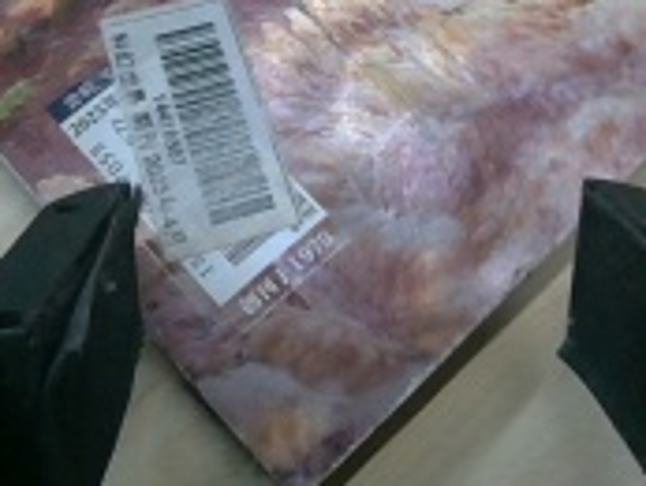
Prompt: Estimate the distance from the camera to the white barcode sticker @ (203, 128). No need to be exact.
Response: around 0.13 m

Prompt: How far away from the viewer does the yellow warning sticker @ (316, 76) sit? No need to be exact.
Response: yellow warning sticker not visible

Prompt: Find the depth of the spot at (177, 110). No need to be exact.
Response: around 0.13 m

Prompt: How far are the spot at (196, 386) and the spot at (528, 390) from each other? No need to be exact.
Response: around 0.05 m

